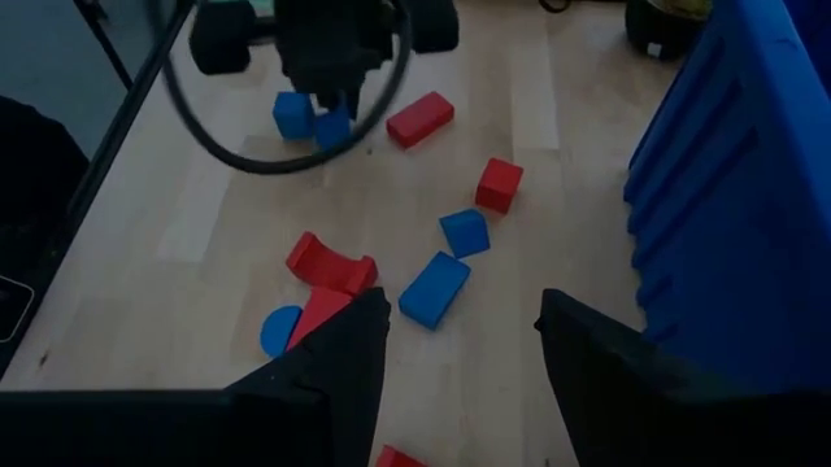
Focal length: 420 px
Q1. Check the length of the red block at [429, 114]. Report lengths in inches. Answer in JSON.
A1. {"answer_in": 2.5}

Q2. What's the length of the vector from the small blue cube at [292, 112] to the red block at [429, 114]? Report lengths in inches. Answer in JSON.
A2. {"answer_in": 4.9}

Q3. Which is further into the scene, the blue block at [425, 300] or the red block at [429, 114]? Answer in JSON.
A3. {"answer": "red block"}

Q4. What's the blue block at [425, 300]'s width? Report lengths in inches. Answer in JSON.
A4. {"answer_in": 1.2}

